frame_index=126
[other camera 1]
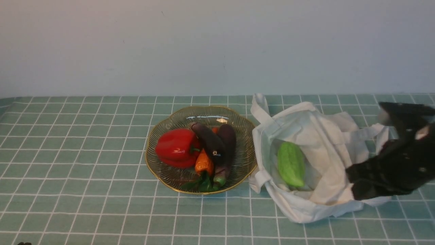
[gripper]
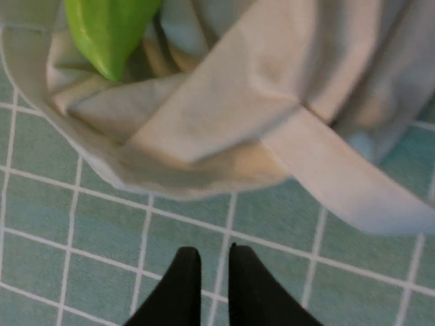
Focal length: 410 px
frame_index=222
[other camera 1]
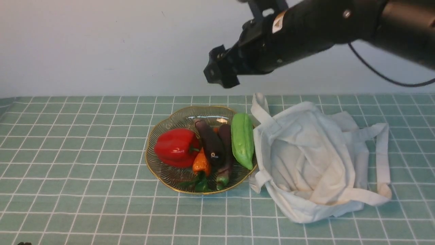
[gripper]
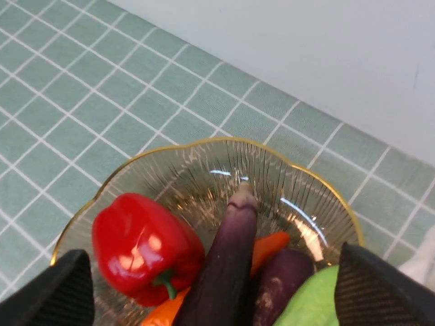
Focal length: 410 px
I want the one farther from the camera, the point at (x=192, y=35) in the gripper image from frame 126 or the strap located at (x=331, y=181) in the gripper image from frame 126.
the point at (x=192, y=35) in the gripper image from frame 126

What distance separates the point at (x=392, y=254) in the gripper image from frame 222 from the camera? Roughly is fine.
Looks like 343 mm.

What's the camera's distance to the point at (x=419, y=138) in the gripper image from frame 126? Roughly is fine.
237 mm.

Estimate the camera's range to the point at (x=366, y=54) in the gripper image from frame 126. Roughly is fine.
It's roughly 188 mm from the lens.

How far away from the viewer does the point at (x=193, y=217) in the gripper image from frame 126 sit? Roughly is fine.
Close to 262 mm.

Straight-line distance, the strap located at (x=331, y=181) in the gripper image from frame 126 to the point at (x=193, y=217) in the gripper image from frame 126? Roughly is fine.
It comes to 102 mm.

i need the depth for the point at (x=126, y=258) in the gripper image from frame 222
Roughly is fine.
I'd say 260 mm.

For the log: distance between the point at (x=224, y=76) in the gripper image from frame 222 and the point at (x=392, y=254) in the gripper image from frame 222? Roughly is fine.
That's roughly 227 mm.

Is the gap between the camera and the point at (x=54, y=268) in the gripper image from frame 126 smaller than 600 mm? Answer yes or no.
yes

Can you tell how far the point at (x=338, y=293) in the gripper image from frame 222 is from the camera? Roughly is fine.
The point at (x=338, y=293) in the gripper image from frame 222 sits about 117 mm away.

